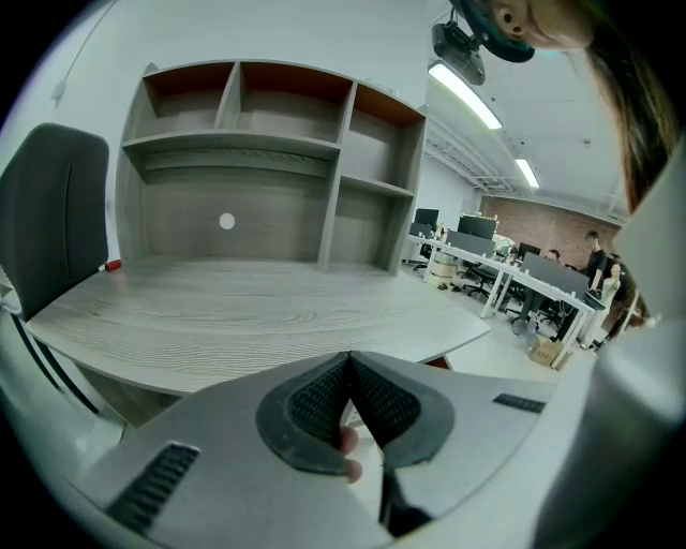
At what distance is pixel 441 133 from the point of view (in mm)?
2050

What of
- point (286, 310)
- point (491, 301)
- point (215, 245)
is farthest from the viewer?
point (491, 301)

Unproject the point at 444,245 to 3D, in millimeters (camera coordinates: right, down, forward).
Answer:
(1627, -452, 2372)

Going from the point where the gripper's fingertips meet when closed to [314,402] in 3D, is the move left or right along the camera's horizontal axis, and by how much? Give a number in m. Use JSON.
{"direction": "left", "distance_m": 0.022}

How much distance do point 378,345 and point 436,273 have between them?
2.92m

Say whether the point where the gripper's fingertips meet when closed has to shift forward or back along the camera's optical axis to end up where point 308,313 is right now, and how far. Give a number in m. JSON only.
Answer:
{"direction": "forward", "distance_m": 0.160}

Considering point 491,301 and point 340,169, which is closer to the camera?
point 340,169

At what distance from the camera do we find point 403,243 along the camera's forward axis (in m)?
0.53

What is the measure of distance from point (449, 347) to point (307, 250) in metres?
0.48

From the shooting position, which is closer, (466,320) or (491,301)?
(466,320)

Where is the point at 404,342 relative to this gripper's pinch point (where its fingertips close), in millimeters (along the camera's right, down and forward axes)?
(87, 56, 124)

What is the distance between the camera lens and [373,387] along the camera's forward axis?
0.246 feet

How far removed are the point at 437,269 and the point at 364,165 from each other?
2.69 metres

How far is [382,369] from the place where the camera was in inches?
3.04

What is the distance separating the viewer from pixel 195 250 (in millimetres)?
417

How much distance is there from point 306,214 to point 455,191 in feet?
15.85

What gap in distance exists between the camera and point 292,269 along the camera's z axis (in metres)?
0.45

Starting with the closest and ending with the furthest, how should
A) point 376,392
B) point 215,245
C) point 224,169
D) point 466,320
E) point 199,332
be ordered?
point 376,392
point 199,332
point 466,320
point 224,169
point 215,245

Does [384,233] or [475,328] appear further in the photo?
[384,233]

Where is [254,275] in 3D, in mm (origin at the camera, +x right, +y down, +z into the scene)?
(-226, 6, 377)

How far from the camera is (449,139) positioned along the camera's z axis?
212.4 cm

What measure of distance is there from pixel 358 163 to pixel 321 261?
1.180ft

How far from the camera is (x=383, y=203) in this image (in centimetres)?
57.3

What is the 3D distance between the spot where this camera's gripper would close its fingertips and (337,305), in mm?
205

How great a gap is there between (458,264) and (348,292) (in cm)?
312.6

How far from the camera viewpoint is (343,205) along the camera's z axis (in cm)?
53.2

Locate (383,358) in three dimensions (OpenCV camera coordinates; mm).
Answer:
(24, 54, 93)
